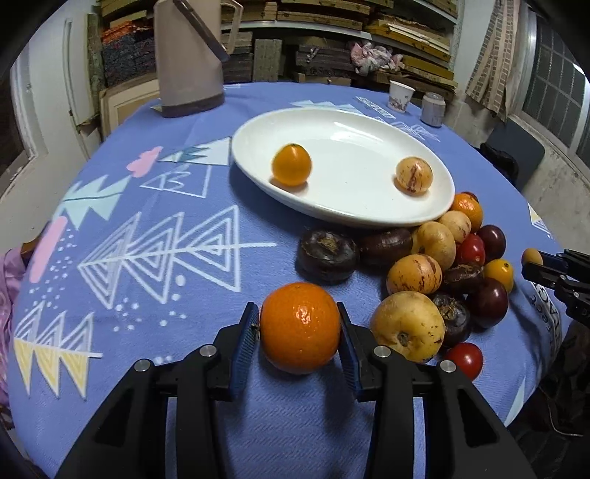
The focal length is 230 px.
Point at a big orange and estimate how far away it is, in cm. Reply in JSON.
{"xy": [299, 327], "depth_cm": 9.1}
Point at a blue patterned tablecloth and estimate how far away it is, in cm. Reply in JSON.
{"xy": [155, 206], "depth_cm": 19.7}
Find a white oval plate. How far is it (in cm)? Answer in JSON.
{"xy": [353, 217], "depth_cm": 15.1}
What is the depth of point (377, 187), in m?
0.226
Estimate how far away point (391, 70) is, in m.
1.023
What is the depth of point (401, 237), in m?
0.147
